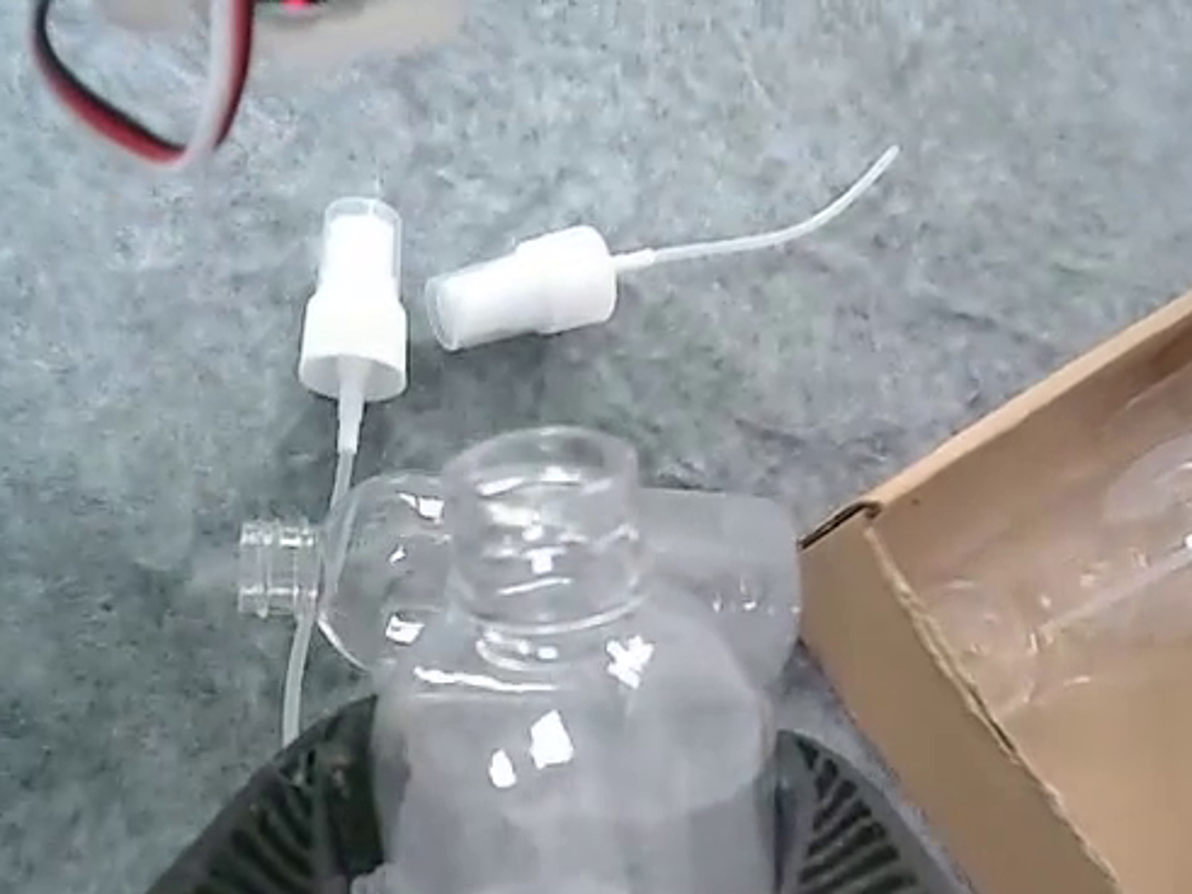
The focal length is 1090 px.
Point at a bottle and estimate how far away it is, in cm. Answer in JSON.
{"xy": [637, 851], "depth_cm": 11.7}
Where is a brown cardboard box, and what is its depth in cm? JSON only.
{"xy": [1154, 834], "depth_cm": 28.7}
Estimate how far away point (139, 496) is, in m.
0.238
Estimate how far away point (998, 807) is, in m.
0.240
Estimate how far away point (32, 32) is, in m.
0.268
